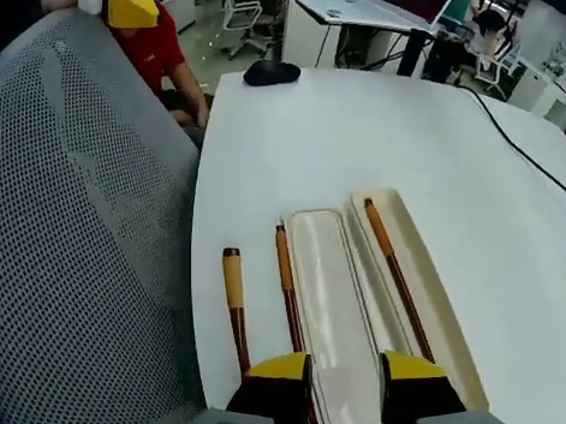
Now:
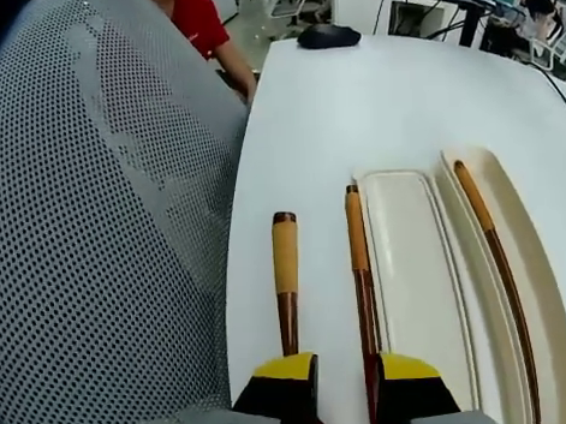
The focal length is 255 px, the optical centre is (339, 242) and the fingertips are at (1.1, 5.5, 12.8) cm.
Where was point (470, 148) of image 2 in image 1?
[377, 189]
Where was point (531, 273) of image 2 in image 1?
[428, 291]
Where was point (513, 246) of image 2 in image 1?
[413, 269]
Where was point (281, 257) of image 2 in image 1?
[230, 282]
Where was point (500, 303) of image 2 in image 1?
[396, 319]
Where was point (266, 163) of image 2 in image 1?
[214, 205]
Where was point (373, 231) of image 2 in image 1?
[296, 261]
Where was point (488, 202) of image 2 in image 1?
[390, 232]
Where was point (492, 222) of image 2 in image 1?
[392, 249]
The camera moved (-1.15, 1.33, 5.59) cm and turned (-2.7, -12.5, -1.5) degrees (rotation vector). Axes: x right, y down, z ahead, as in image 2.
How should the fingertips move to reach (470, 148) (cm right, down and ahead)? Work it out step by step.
In image 1: (377, 189)
Lens distortion: too large to triangulate
Estimated depth ≈ 17.9 cm
Right of the camera ≈ 10.7 cm
Down from the camera ≈ -7.7 cm
From the fingertips = (right, down, depth) − fingertips = (10.7, -7.7, 17.9) − (1.1, 5.5, 12.8) = (9.6, -13.2, 5.1) cm
Would closing now pinch that exact spot? no
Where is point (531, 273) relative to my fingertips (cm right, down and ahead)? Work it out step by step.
In image 1: (428, 291)
Lens distortion: too large to triangulate
Estimated depth ≈ 14.0 cm
Right of the camera ≈ 13.4 cm
Down from the camera ≈ 2.2 cm
From the fingertips = (right, down, depth) − fingertips = (13.4, 2.2, 14.0) − (1.1, 5.5, 12.8) = (12.3, -3.3, 1.2) cm
Would closing now pinch that exact spot? no
